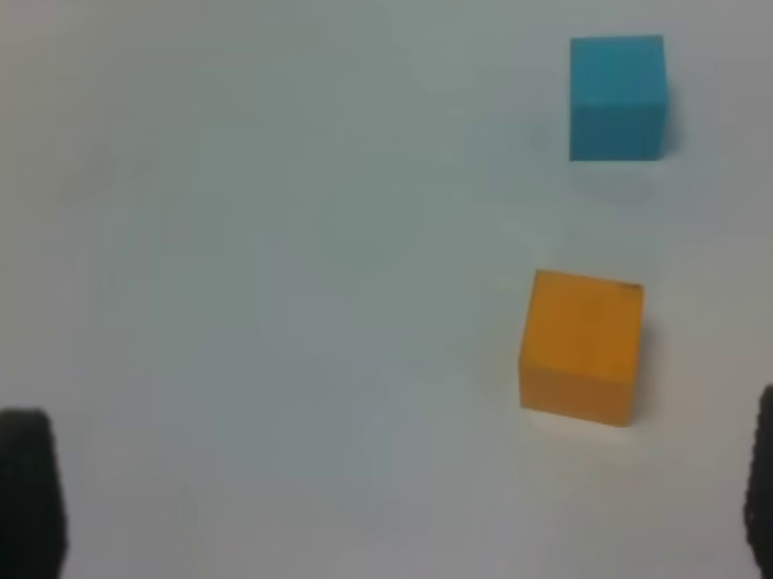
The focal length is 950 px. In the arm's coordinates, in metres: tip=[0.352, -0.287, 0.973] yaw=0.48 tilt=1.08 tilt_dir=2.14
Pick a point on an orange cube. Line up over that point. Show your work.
Orange cube: pixel (582, 346)
Spot straight below the gripper: below the image
Error right in the image ≈ 0.046 m
Error up in the image ≈ 0.125 m
Image right, in the arm's axes = (cos(yaw), sin(yaw)) = (cos(0.48), sin(0.48)) = (0.887, 0.462)
Image up, in the arm's axes = (-sin(yaw), cos(yaw)) = (-0.462, 0.887)
Move = error right × image right + error up × image up = 0.046 × (0.887, 0.462) + 0.125 × (-0.462, 0.887) = (-0.017, 0.132) m
Target = tip + move = (0.352, -0.287) + (-0.017, 0.132) = (0.335, -0.155) m
Distance to move = √((-0.017)² + 0.132²) = 0.133 m
Already lined up (within 0.02 m)? 0.133 ≥ 0.02, so no
